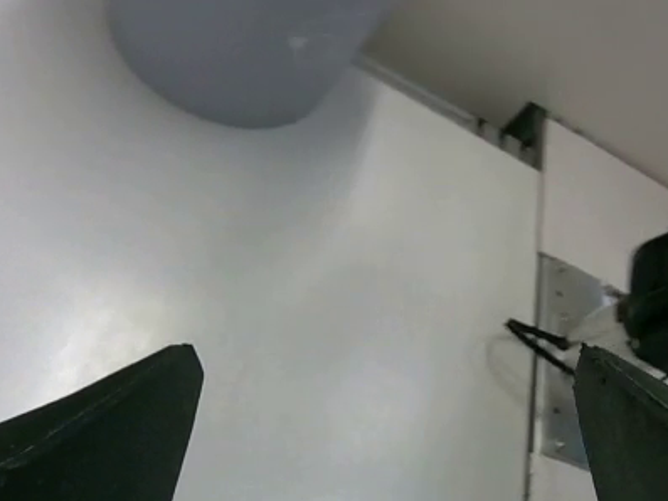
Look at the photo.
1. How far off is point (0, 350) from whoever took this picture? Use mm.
The camera is 394 millimeters from point (0, 350).
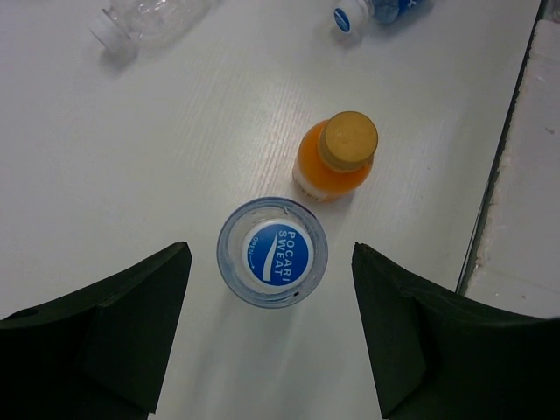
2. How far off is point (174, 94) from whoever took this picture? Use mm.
The camera is 352 millimeters from point (174, 94).
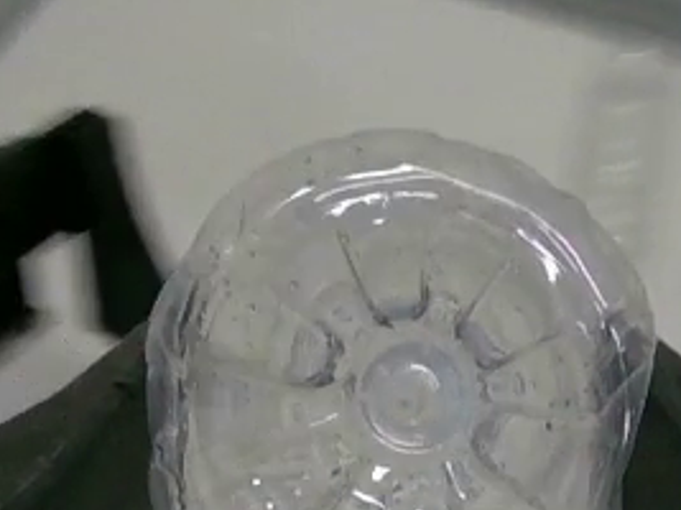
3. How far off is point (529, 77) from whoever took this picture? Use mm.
The camera is 768 millimeters from point (529, 77).
